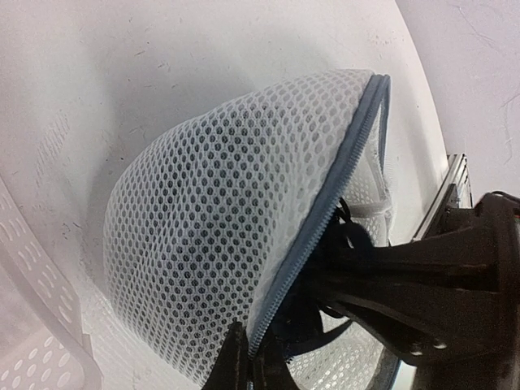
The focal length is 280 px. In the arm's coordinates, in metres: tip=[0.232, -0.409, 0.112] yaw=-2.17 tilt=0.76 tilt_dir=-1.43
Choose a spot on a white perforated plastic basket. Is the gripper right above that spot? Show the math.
White perforated plastic basket: pixel (45, 353)
Where the gripper would land: (165, 273)
Offset right in the image ≈ -0.092 m
Offset up in the image ≈ -0.053 m
Image right, in the arm's axes = (cos(yaw), sin(yaw)) = (cos(-2.17), sin(-2.17)) = (-0.564, -0.826)
Image up, in the arm's axes = (-sin(yaw), cos(yaw)) = (0.826, -0.564)
Move = offset right × image right + offset up × image up = -0.092 × (-0.564, -0.826) + (-0.053) × (0.826, -0.564) = (0.008, 0.106) m
New position = tip + move = (0.232, -0.409) + (0.008, 0.106) = (0.240, -0.303) m
Length of the move = √(0.008² + 0.106²) = 0.106 m
Lined up (within 0.02 m)? 0.106 ≥ 0.02, so no
